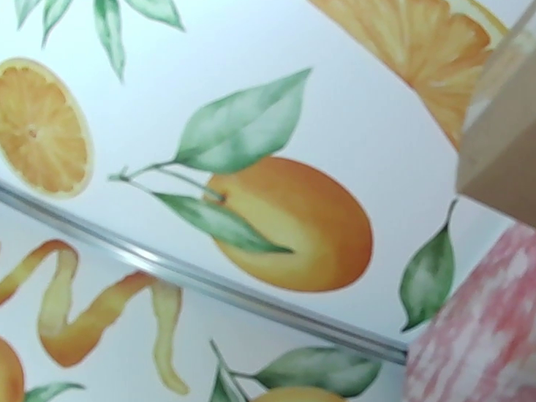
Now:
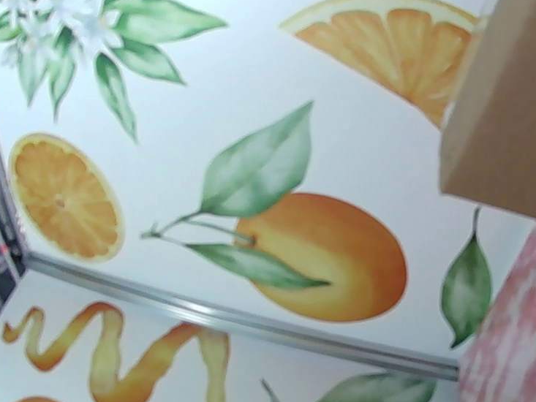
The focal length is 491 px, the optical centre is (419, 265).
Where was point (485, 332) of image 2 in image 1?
[441, 322]
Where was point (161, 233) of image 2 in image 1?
[130, 178]
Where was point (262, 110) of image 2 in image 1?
[258, 68]
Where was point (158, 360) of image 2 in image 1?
[109, 307]
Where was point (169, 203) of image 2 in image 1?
[143, 148]
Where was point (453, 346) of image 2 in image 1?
[404, 329]
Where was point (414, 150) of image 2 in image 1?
[403, 134]
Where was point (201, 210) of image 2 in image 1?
[175, 160]
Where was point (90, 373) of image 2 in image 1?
[39, 313]
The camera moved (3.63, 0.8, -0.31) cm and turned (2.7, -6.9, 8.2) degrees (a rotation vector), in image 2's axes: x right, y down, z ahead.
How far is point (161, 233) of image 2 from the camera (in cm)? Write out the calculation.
In image 1: (130, 178)
Lens distortion: too large to triangulate
Depth ≈ 73.0 cm
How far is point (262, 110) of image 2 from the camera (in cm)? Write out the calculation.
In image 1: (258, 68)
Lens distortion: too large to triangulate
Depth ≈ 56.2 cm
